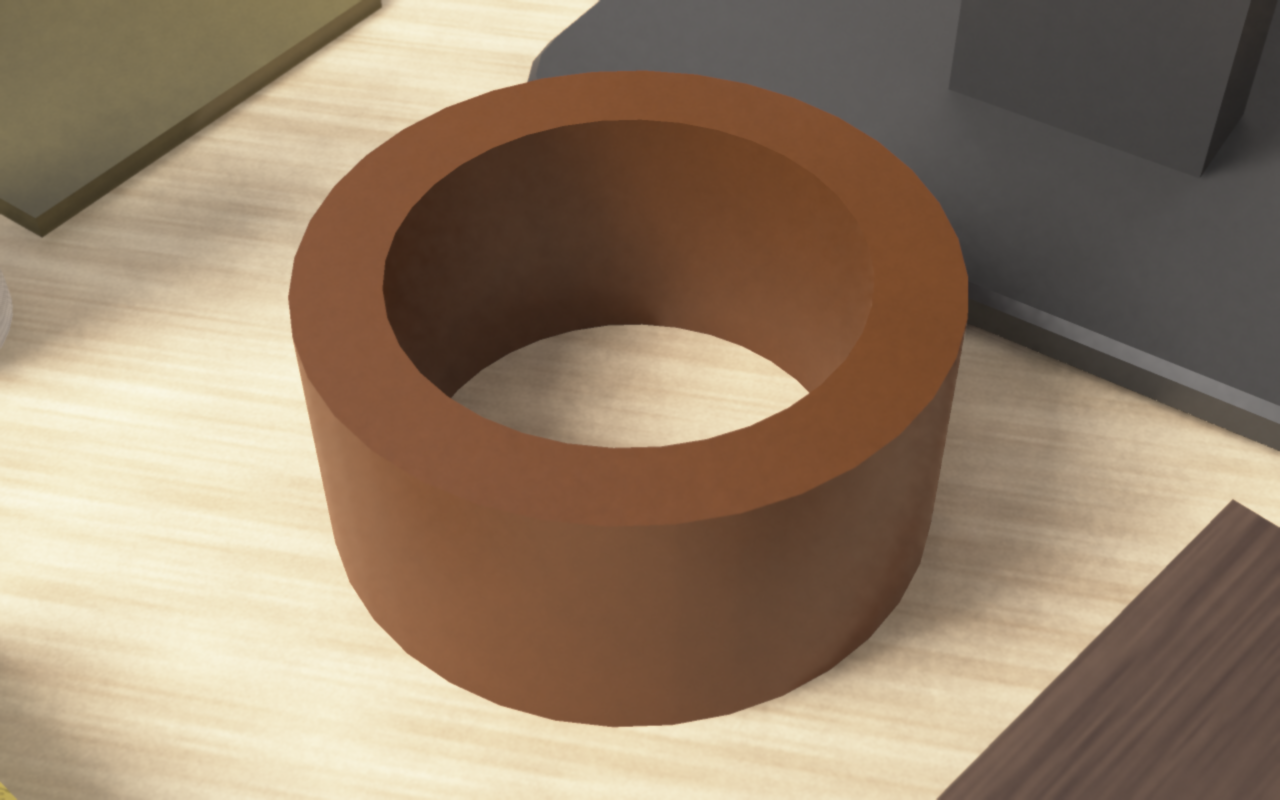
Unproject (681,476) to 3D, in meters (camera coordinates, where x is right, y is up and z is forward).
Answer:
(0.006, -0.011, 0.237)

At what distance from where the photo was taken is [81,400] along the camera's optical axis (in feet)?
1.034

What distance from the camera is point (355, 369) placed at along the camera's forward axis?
25.2 cm

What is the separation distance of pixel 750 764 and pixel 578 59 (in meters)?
0.172

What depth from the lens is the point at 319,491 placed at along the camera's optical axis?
0.982ft

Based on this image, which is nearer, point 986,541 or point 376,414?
point 376,414

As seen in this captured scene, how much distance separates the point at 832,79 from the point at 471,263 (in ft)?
0.344

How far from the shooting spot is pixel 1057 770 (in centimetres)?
18.9

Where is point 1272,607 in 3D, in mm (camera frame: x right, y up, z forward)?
(75, -25, 204)

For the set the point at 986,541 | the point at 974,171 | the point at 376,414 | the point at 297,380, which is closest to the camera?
the point at 376,414

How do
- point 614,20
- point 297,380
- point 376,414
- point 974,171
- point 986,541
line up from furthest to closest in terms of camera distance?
point 614,20
point 974,171
point 297,380
point 986,541
point 376,414

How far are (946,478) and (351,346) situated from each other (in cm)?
10.8

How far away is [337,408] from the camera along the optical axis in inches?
9.71

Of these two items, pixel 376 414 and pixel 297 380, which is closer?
pixel 376 414

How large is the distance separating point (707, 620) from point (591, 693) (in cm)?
2.4

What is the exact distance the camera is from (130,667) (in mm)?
274

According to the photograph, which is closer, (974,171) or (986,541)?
(986,541)

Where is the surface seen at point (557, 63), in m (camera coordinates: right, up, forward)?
(-0.018, 0.072, 0.370)

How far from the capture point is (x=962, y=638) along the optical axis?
277mm

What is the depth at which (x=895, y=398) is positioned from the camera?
0.811 feet

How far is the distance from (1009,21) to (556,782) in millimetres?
180

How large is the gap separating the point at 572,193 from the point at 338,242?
0.161 feet

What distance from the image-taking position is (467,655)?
263 mm
